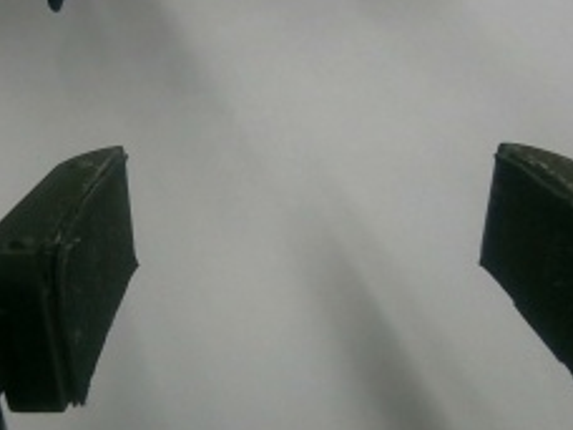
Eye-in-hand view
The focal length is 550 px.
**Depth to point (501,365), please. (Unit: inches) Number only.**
5.9

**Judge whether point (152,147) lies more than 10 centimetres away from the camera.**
Yes

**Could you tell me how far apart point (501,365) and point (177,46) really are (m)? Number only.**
0.171

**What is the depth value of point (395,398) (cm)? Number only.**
14.8

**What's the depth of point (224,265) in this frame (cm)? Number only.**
17.4

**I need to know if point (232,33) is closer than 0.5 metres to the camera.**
Yes

